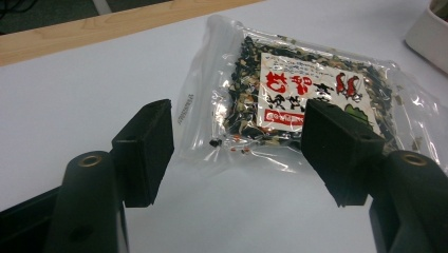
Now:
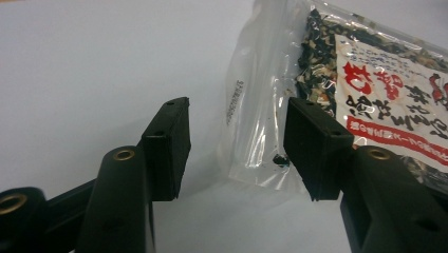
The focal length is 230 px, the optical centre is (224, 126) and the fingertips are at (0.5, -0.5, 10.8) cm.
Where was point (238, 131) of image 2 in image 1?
[188, 127]
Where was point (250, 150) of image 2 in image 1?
[194, 138]
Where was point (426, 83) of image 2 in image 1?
[332, 80]
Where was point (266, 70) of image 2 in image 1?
[208, 84]
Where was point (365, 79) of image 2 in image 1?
[281, 82]
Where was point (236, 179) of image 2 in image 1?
[184, 157]
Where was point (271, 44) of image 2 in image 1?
[211, 66]
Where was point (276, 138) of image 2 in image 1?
[212, 130]
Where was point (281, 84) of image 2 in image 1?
[218, 93]
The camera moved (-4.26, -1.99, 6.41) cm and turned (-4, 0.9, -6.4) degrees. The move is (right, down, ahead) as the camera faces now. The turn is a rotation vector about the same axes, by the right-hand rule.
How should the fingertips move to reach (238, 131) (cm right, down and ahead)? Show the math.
Match in image 1: (188, 127)
Lens distortion: small
With the camera's turn undone = (188, 127) rotated by (4, -0.9, 6.4) degrees = (185, 107)
Shift in x = 185 - 238 = -53 px
Pixels from centre = 185 - 224 = -39 px
Depth = (focal length × move right - pixels from centre × move ahead) / shift = (230 × (-4.26) - (-39) × 6.41) / (-53) = (-979.8 - (-249.99)) / (-53) = -729.81 / (-53) = 13.8 cm
Right of the camera = (x - centre x) × depth / focal length = (238 - 224) × 13.8 / 230 = 0.8 cm
Down from the camera = (y - centre y) × depth / focal length = (131 - 126) × 13.8 / 230 = 0.3 cm
From the fingertips = (right, down, depth) - fingertips = (0.8, 0.3, 13.8) - (0.5, -0.5, 10.8) = (0.3, 0.8, 3.0) cm
Between the fingers? no
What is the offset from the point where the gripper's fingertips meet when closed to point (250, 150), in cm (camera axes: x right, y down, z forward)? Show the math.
Match in image 1: (194, 138)
Lens distortion: small
With the camera's turn undone = (194, 138) rotated by (4, -0.9, 6.4) degrees = (190, 118)
Shift in x = 190 - 250 = -60 px
Pixels from centre = 190 - 224 = -34 px
Depth = (focal length × move right - pixels from centre × move ahead) / shift = (230 × (-4.26) - (-34) × 6.41) / (-60) = (-979.8 - (-217.94)) / (-60) = -761.86 / (-60) = 12.7 cm
Right of the camera = (x - centre x) × depth / focal length = (250 - 224) × 12.7 / 230 = 1.4 cm
Down from the camera = (y - centre y) × depth / focal length = (150 - 126) × 12.7 / 230 = 1.3 cm
From the fingertips = (right, down, depth) - fingertips = (1.4, 1.3, 12.7) - (0.5, -0.5, 10.8) = (0.9, 1.8, 1.9) cm
Between the fingers? no
